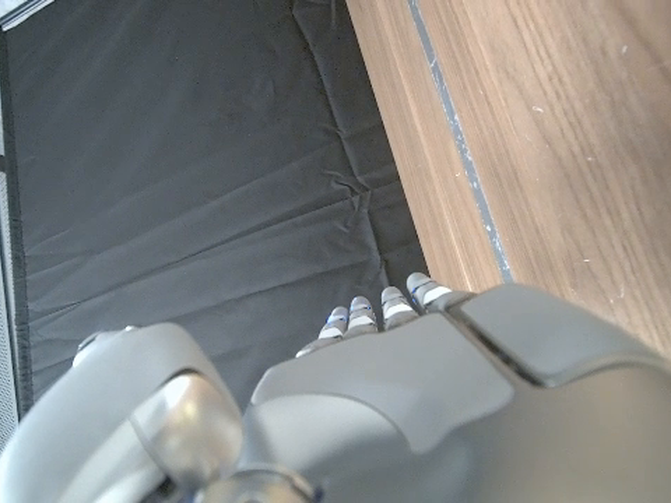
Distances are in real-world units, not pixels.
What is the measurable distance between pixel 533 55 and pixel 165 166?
627mm

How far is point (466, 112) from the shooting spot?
0.886ft

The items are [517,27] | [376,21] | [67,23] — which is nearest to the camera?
[517,27]

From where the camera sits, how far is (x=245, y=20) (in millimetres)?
644

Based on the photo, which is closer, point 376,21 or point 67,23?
point 376,21

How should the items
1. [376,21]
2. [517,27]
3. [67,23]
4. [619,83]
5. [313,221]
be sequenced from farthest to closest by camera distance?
[67,23], [313,221], [376,21], [517,27], [619,83]

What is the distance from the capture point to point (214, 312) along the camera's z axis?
0.553 metres

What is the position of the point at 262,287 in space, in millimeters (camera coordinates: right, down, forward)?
(-136, 60, 554)

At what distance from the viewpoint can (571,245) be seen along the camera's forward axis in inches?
7.54

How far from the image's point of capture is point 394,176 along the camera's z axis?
56.3 cm

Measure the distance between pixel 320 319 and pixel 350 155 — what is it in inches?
10.88

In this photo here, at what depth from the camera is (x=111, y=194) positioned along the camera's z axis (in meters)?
0.609

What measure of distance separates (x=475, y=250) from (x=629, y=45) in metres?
0.213

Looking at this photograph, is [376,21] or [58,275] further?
[58,275]

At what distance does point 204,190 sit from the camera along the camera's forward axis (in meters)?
0.593

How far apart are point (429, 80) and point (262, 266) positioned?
1.228ft

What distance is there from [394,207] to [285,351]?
299 mm

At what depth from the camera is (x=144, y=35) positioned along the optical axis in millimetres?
663

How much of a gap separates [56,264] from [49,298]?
0.213 ft

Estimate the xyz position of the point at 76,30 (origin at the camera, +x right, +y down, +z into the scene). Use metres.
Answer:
(-0.615, -0.483, 0.686)

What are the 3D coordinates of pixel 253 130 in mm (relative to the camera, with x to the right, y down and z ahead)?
(-163, -218, 603)

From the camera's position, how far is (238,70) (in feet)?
2.059

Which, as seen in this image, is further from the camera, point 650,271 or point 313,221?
point 313,221
